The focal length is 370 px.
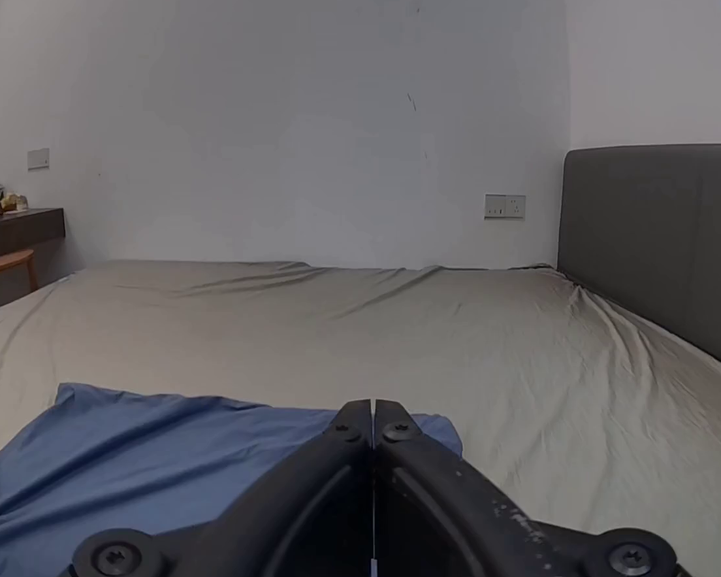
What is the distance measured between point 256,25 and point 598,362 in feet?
5.214

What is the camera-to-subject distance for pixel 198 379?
0.661 meters

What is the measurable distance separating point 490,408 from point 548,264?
1090 millimetres

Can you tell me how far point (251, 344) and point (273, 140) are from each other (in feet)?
2.814

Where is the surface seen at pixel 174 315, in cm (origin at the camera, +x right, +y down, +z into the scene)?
(-50.6, 8.5, 93.7)

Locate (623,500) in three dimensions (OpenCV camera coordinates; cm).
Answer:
(33.0, 28.8, 35.3)

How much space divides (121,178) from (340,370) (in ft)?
4.378

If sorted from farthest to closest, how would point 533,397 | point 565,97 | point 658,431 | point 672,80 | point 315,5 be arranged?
point 565,97
point 315,5
point 672,80
point 533,397
point 658,431

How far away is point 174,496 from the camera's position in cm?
39.0

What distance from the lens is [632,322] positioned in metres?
0.855

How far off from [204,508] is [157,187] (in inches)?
53.66

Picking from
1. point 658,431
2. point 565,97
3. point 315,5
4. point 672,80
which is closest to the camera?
point 658,431

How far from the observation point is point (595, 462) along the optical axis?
0.430 m

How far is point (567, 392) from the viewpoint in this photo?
1.984ft

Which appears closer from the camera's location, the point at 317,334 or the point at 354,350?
the point at 354,350

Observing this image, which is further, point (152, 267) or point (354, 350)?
point (152, 267)

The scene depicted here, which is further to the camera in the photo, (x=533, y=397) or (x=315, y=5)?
(x=315, y=5)

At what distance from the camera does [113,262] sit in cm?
141.8

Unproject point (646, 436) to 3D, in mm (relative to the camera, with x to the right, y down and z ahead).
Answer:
(450, 254, 451)

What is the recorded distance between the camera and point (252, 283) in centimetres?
121.9

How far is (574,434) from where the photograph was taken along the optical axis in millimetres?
496

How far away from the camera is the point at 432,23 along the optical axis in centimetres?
117.0

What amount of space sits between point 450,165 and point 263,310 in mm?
879
